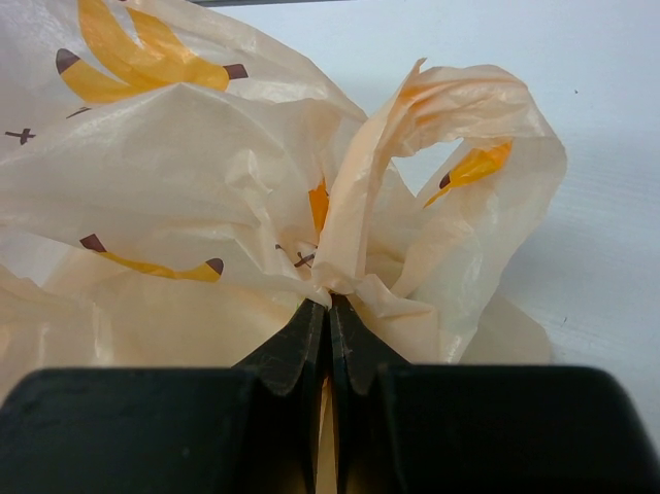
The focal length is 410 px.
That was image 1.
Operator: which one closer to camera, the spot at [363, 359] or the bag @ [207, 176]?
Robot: The spot at [363, 359].
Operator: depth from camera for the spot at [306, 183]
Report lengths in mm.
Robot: Estimated at 162mm.
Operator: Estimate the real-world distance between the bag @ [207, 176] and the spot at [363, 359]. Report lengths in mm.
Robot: 114mm
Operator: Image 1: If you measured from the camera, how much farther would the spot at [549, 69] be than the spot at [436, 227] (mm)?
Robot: by 69mm
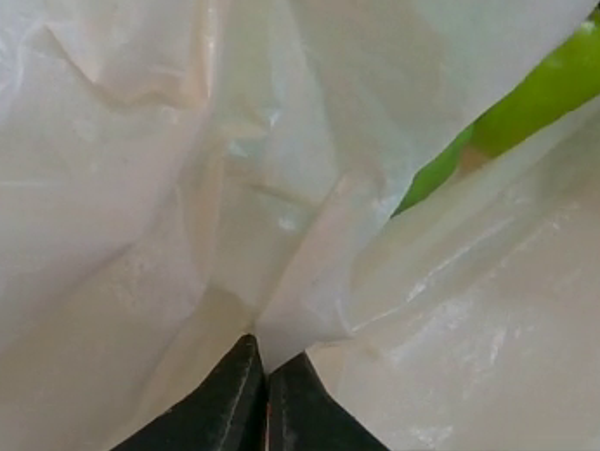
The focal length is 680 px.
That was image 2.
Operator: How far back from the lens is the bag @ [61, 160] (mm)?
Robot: 179mm or so.
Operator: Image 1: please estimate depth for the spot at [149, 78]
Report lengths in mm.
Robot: 189mm, roughly.
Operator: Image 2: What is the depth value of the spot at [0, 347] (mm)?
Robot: Roughly 177mm.
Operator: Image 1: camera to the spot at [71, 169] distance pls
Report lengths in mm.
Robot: Maybe 159mm.
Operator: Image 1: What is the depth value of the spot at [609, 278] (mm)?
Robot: About 182mm from the camera.
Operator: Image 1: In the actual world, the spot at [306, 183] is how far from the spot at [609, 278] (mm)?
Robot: ~143mm
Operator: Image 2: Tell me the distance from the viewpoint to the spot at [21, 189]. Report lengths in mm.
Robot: 176mm or so.
